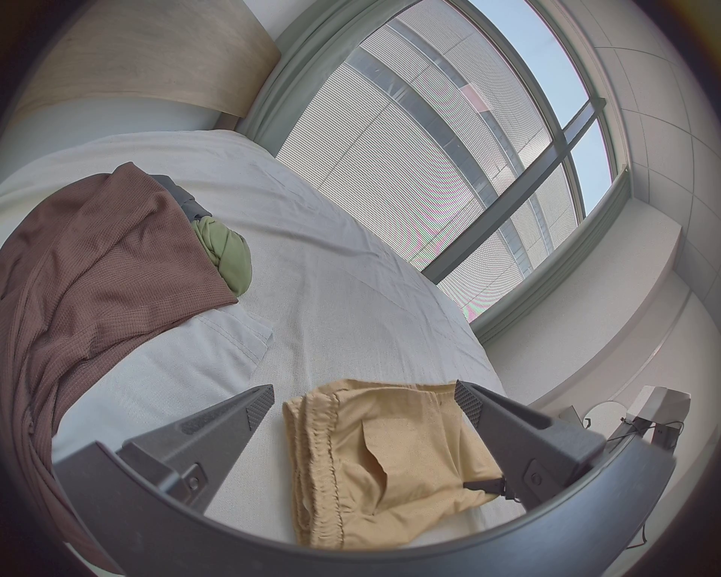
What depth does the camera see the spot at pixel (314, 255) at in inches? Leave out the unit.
18.0
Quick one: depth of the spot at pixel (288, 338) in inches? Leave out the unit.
10.2
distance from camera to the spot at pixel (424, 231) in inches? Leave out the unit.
51.1
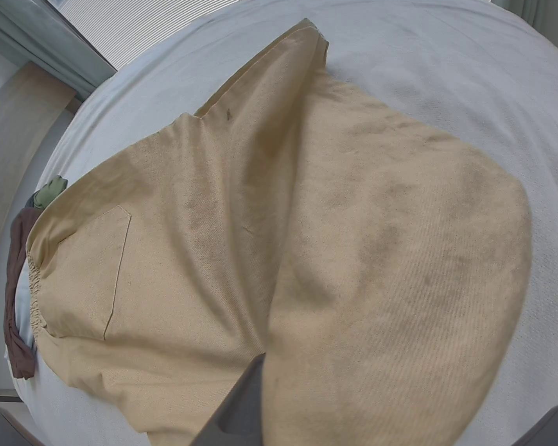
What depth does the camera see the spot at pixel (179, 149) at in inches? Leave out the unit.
7.3
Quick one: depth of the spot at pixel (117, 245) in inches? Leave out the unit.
7.1
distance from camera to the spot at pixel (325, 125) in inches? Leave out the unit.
6.1
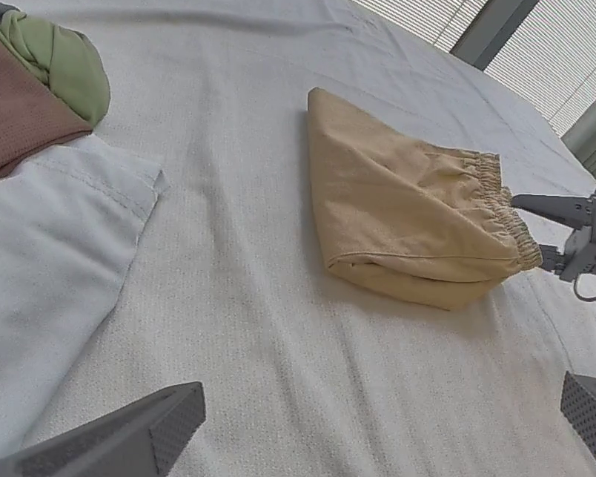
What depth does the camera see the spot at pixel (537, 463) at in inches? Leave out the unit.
10.5
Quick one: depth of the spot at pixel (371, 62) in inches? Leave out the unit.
26.6
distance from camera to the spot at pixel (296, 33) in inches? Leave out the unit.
23.2
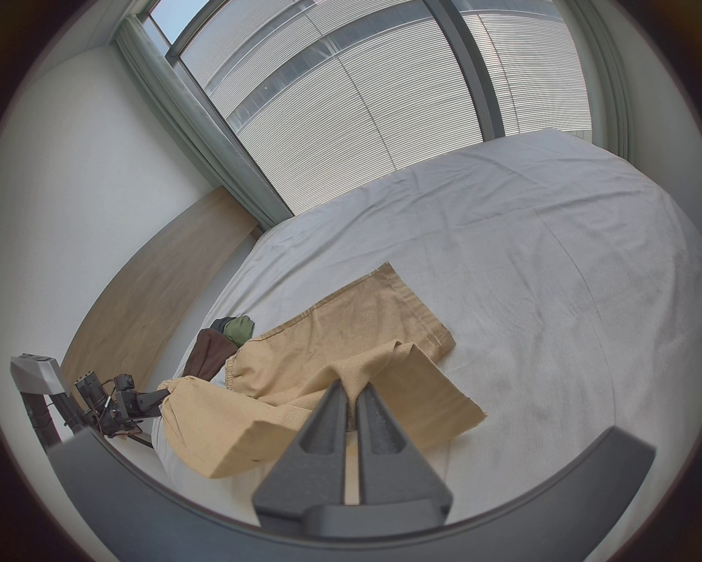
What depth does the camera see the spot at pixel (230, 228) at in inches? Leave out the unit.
43.3
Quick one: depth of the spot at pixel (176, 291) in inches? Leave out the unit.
29.5
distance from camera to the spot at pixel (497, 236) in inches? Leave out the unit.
12.5
